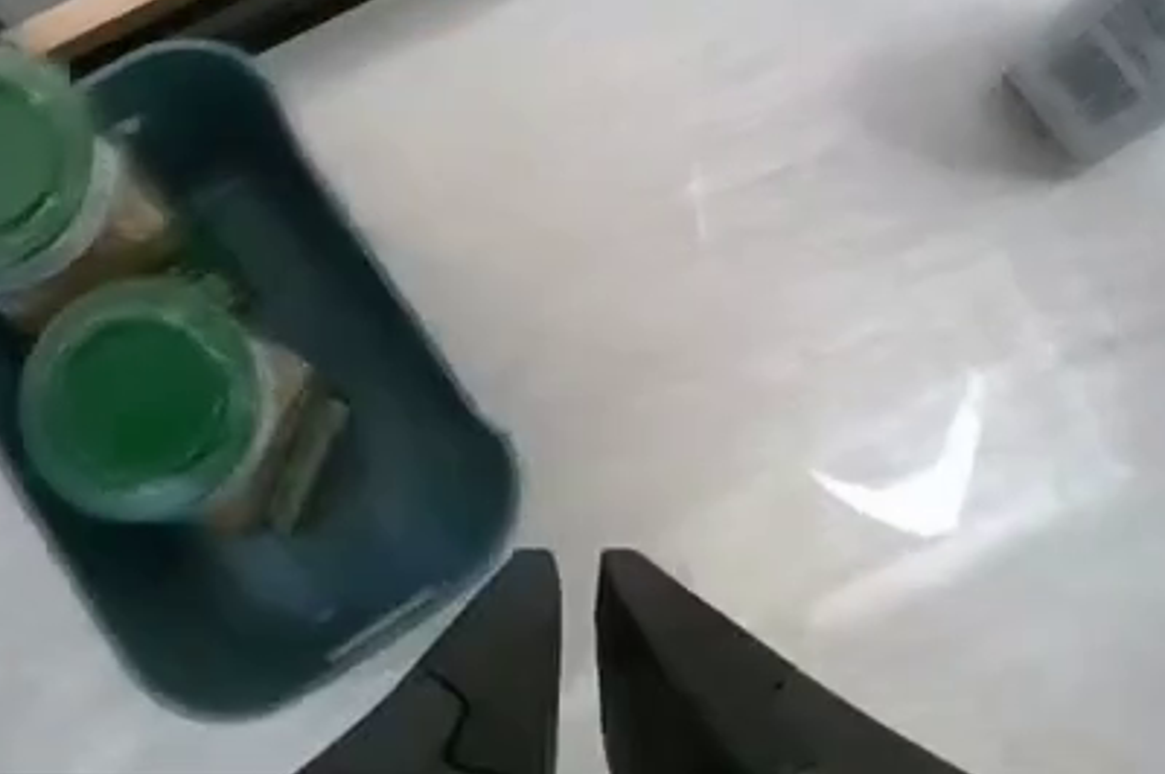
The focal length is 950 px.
Question: If this photo were turned upside down, which would then appear lower in it: the green-lidded spice jar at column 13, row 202 or the green lid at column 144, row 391? Return JSON.
Answer: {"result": "the green-lidded spice jar"}

Question: Would the green-lidded spice jar have a smaller row number than the green lid in an image array where row 0 is the top? Return JSON.
Answer: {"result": "yes"}

Question: If the camera pans left, will the green-lidded spice jar drift toward the middle of the frame? Return JSON.
Answer: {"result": "yes"}

